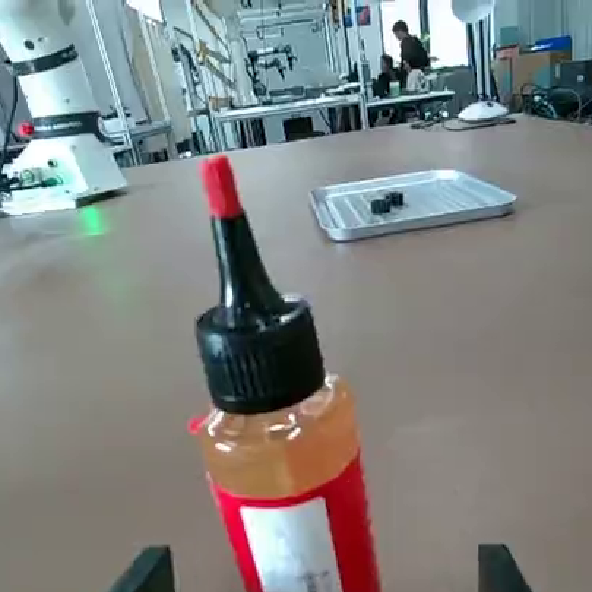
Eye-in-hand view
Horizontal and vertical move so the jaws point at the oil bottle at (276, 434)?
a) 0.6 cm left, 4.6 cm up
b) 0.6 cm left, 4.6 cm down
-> a)
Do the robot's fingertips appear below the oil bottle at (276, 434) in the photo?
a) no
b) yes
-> b)
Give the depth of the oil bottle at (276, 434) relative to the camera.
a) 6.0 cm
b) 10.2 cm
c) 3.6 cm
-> b)
